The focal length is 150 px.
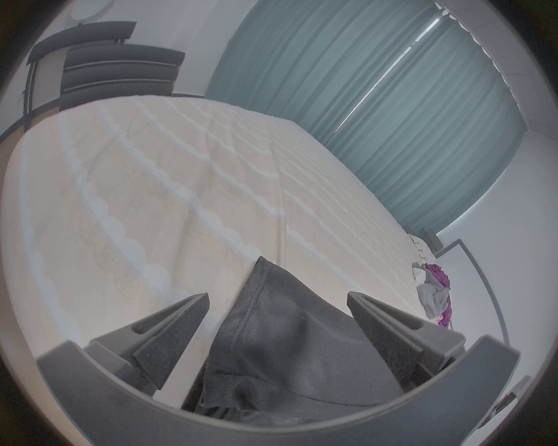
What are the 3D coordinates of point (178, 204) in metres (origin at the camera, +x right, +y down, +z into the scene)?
(-0.099, -0.019, 0.132)

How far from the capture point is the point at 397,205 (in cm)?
135.3

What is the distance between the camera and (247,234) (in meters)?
0.163

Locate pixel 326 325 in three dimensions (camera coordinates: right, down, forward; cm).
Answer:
(4.7, 10.0, 12.7)

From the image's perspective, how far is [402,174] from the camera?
118.0cm

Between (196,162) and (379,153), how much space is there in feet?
5.162

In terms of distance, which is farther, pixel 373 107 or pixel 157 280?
pixel 373 107

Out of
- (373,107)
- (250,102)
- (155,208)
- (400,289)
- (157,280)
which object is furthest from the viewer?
(250,102)

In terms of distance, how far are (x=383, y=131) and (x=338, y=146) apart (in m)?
0.456

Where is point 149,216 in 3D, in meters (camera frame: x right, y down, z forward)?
(-0.112, -0.006, 0.106)

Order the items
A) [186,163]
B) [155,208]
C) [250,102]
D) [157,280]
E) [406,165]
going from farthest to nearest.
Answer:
[250,102] → [406,165] → [186,163] → [155,208] → [157,280]

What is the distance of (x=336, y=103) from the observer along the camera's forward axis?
3.618 ft

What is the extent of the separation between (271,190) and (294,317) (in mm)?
179

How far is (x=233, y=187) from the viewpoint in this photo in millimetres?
193

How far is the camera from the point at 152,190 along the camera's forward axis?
0.400ft

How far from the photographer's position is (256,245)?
0.529 feet

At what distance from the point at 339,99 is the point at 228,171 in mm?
1501

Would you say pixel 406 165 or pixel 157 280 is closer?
pixel 157 280

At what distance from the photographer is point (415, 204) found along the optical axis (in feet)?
4.147

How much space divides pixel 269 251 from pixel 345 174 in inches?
33.54

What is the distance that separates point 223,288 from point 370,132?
161.3cm

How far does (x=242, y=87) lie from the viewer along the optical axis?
4.246 feet
